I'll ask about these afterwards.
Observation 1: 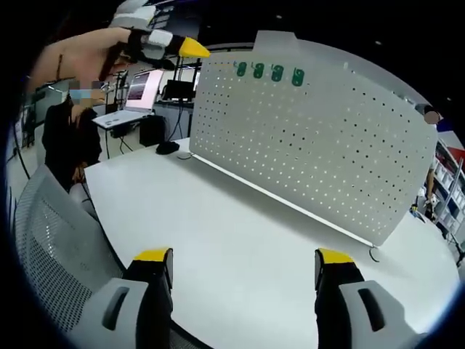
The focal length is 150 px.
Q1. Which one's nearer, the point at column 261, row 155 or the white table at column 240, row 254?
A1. The white table at column 240, row 254

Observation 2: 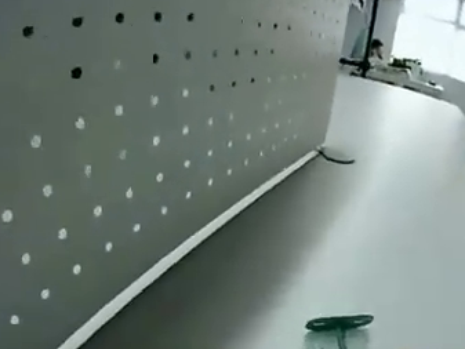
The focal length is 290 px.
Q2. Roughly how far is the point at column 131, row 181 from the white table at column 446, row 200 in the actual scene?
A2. Approximately 377 millimeters

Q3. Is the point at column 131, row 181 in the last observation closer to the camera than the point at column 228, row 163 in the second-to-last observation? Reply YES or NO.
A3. YES

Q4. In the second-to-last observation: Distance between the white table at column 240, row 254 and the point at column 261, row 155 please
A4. Approximately 252 millimeters

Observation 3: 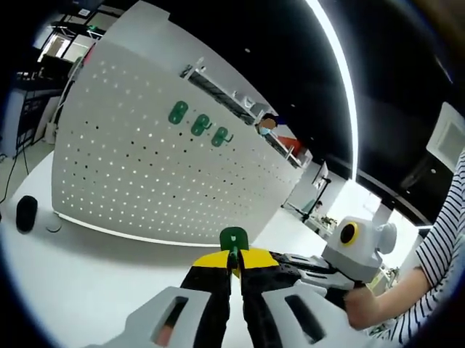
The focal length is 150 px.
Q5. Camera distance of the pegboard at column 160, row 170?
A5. Approximately 280 millimeters

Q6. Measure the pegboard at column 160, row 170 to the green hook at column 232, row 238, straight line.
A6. Approximately 225 millimeters

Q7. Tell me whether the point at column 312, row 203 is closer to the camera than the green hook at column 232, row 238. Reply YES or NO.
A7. NO

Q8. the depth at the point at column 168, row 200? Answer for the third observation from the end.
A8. Approximately 319 millimeters

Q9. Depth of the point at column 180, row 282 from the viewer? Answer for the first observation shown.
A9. Approximately 173 millimeters

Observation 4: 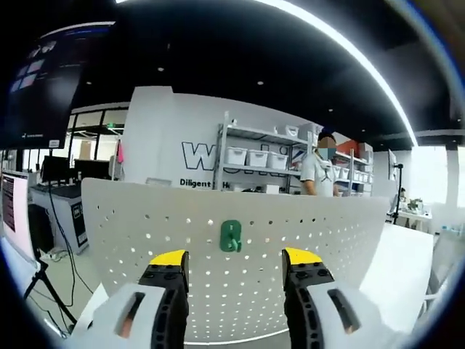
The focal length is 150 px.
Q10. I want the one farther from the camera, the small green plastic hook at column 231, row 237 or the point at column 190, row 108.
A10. The point at column 190, row 108

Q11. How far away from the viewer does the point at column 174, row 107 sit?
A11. Approximately 2423 millimeters

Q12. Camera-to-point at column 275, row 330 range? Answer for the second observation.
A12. Approximately 167 millimeters

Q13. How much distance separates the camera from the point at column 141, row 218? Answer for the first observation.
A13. Approximately 253 millimeters

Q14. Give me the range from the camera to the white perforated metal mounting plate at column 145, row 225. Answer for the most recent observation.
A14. Approximately 160 millimeters

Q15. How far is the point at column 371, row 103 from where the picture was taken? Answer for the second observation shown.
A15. Approximately 898 millimeters

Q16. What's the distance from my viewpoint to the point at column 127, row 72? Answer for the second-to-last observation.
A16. Approximately 161 millimeters

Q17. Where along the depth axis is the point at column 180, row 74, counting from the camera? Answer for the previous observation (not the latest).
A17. Approximately 2091 millimeters

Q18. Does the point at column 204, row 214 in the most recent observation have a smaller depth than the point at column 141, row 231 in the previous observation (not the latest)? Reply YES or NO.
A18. YES

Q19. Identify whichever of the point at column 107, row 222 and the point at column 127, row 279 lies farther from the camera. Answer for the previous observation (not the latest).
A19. The point at column 107, row 222

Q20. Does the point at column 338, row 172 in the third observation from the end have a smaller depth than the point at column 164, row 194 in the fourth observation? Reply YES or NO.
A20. NO

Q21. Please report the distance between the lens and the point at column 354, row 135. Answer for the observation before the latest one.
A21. Approximately 2115 millimeters

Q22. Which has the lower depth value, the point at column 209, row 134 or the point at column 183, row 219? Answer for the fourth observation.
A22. The point at column 183, row 219

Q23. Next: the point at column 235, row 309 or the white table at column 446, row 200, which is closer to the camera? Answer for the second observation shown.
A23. The point at column 235, row 309

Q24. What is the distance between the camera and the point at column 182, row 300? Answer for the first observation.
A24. Approximately 148 millimeters

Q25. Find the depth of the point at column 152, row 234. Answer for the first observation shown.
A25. Approximately 230 millimeters

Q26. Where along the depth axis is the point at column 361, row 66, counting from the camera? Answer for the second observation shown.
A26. Approximately 1794 millimeters

